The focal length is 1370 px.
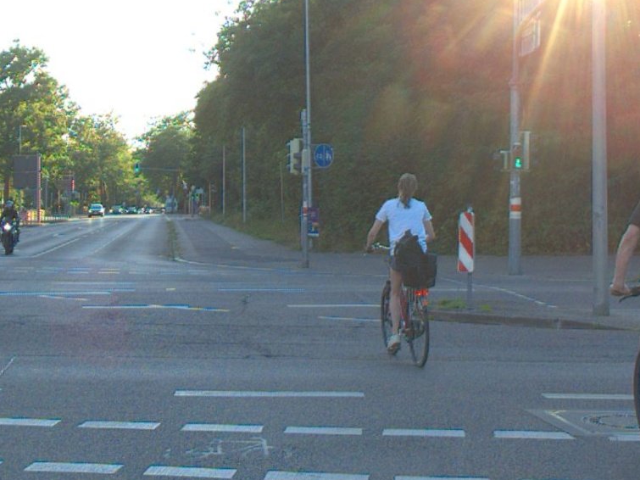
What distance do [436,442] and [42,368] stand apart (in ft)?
16.5

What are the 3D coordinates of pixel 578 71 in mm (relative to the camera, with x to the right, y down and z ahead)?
(6796, -4232, 36349)

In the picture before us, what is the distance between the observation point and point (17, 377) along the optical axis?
1197 centimetres

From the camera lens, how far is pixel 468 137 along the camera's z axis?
43.1 meters

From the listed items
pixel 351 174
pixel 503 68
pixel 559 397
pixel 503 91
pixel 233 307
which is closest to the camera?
pixel 559 397

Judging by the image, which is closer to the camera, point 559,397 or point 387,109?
point 559,397

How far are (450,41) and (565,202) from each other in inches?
210

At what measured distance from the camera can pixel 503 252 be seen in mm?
38437

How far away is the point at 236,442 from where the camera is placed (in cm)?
896

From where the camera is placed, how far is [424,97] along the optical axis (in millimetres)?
39344

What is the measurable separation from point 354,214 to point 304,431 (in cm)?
3272

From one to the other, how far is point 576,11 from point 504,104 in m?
3.25

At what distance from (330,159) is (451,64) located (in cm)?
459

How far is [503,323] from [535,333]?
3.77 ft

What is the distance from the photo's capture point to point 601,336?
52.7 feet

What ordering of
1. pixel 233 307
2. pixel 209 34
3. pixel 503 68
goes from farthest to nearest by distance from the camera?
pixel 209 34 > pixel 503 68 > pixel 233 307

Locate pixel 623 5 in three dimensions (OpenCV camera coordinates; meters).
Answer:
(7.88, -5.82, 35.93)

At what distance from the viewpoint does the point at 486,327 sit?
55.6 ft

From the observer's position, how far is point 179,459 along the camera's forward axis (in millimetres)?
8390

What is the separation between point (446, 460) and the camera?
8.29m

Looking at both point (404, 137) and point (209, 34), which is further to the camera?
point (209, 34)

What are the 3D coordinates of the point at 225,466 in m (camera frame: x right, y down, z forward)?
(-0.56, 1.27, 8.12)

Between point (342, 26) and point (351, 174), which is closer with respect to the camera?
point (351, 174)
